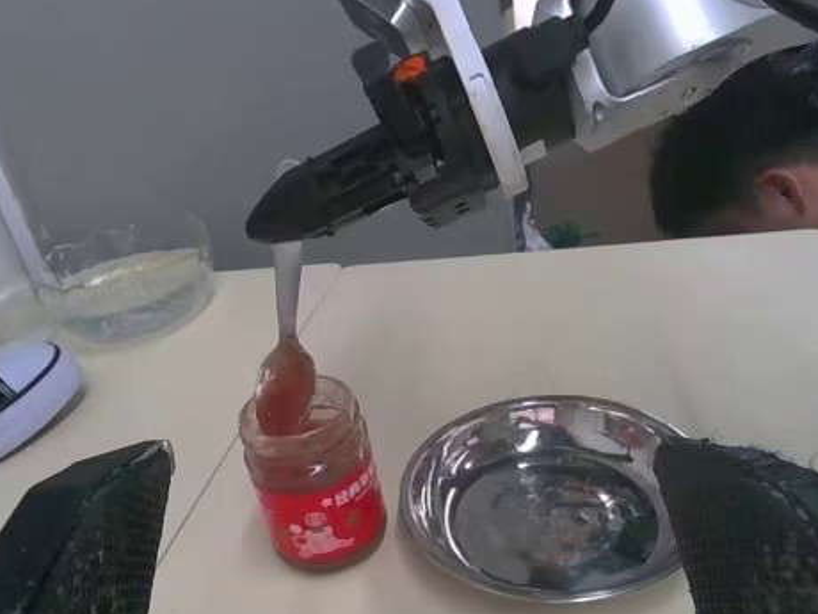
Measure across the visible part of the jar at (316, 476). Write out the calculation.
Real size ≈ 5.3 cm
Endpoints: (259, 495), (373, 459)
Apparent size = √((373 − 259)² + (495 − 459)²) = 120 px
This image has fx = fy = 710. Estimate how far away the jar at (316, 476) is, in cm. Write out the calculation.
Depth = focal length × real size ÷ apparent size = 710 × 5.3 ÷ 120 = 31.4 cm
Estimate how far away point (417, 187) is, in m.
0.27
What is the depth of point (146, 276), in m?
0.58
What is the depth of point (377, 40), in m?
0.26
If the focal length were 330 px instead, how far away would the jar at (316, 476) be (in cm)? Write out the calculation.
Depth = focal length × real size ÷ apparent size = 330 × 5.3 ÷ 120 = 14.6 cm
